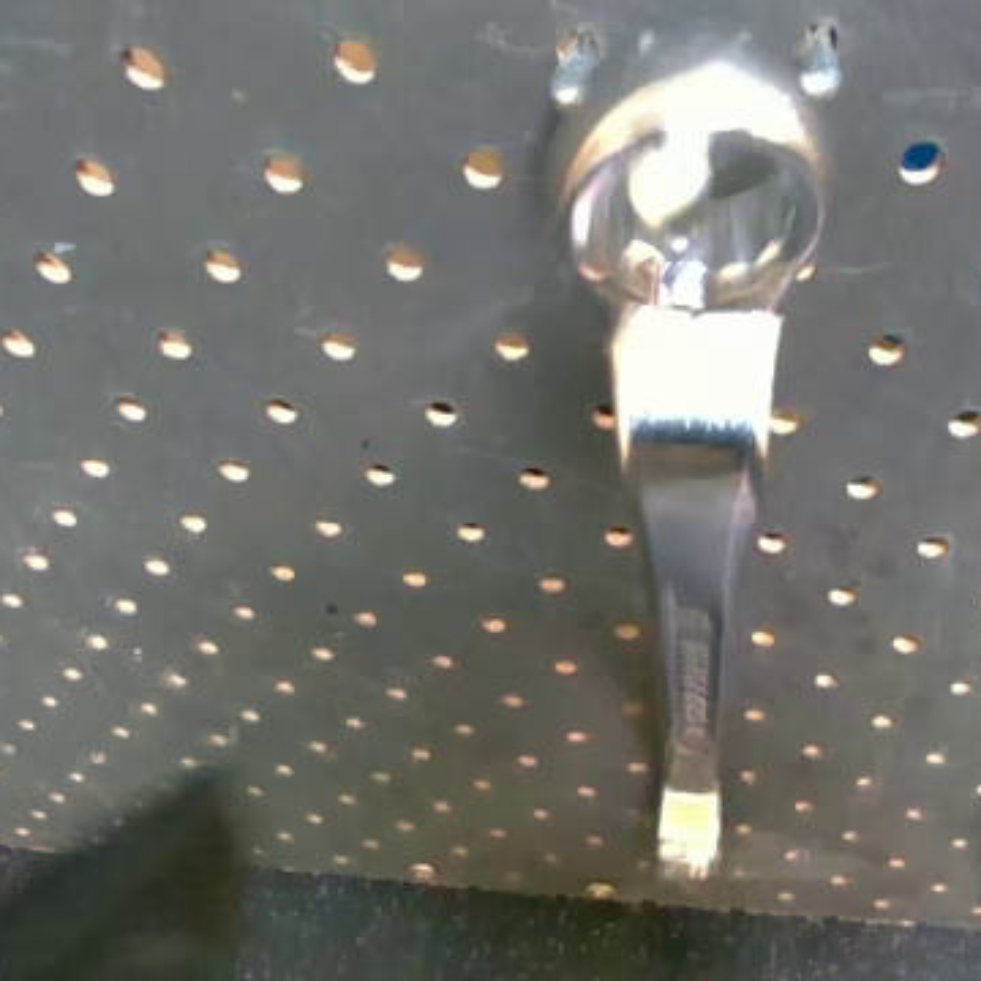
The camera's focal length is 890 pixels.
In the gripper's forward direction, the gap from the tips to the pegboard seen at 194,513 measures 6 centimeters.
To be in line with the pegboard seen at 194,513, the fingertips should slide 8 centimeters left.
